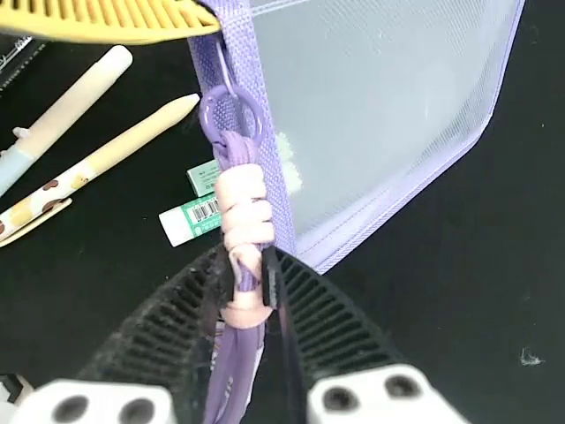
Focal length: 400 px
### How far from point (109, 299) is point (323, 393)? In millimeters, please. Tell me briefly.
Roughly 184 mm.

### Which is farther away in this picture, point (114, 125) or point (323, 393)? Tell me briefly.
Point (114, 125) is further.

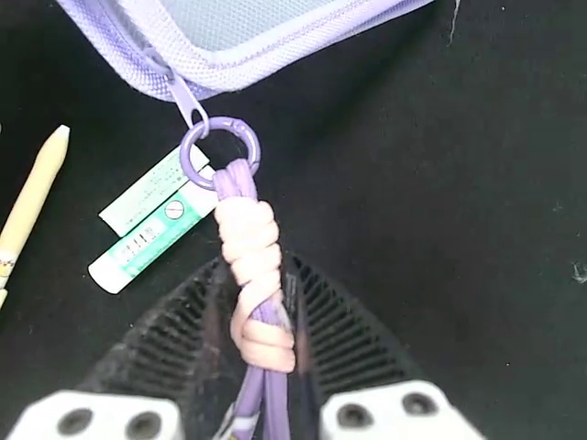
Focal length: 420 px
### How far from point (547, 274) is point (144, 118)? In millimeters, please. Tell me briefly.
Roughly 288 mm.

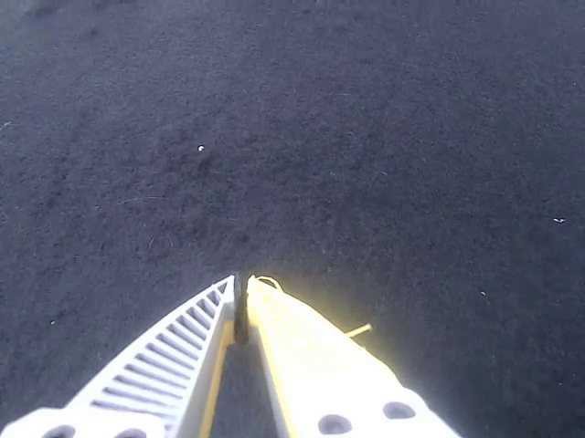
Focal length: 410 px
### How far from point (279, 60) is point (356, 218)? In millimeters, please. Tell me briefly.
Roughly 134 mm.

